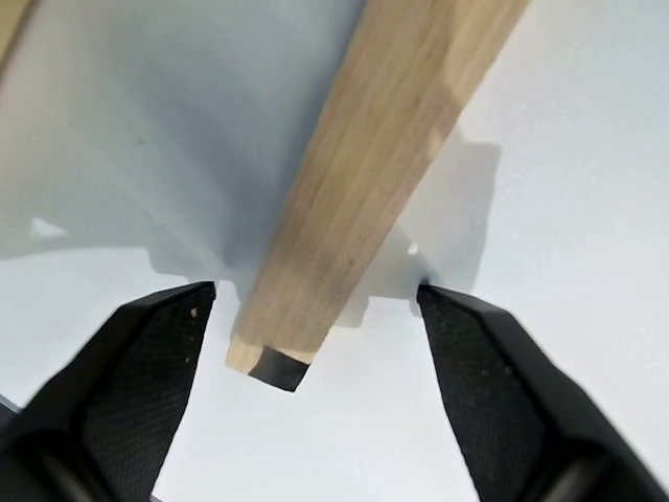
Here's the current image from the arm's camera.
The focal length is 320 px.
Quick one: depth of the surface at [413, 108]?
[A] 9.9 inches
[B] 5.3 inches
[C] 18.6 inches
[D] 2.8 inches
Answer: [D]
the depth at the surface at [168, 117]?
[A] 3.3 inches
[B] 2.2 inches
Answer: [A]
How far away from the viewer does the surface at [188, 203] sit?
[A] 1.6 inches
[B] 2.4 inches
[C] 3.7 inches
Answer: [C]
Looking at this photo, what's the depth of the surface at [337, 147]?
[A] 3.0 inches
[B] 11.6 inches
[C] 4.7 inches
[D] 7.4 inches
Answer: [A]
